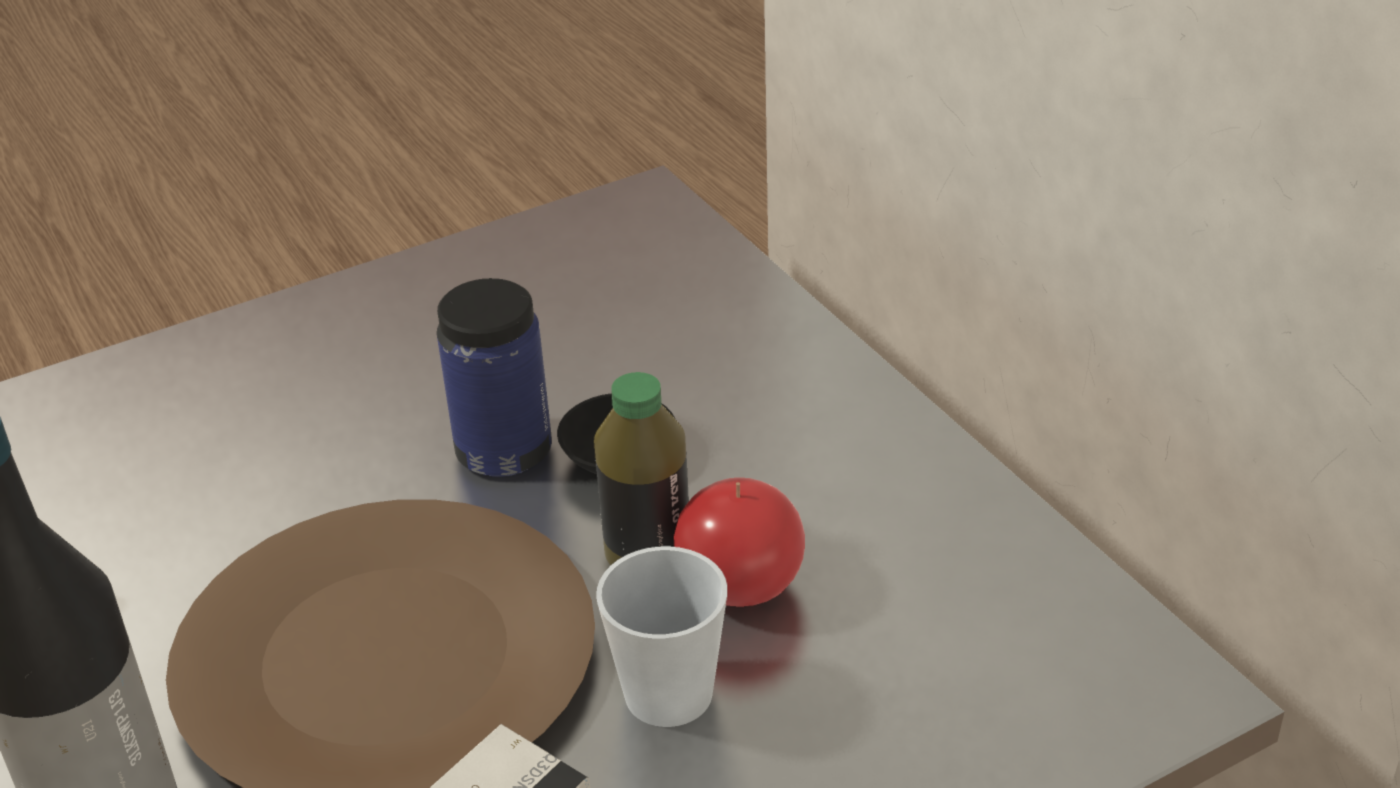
Q1. Say the depth of the plate @ <378, 646>. Report lengths in centimetres. Reply in plain English.
A1. Depth: 111.3 cm.

Q2. Kindly provide the distance between the jar @ <494, 377> and the bottle @ <639, 469>. Report lengths in centimetres. Reply in plain English.
A2. Estimated: 13.9 cm.

Q3. Guess how far the spot at <1103, 332> is from the lens. Report lengths in centimetres. Reply in plain English.
A3. 127.4 cm.

Q4. does the camera sit more than 190 cm from the spot at <1, 766>
Reply YES or NO.
A4. NO

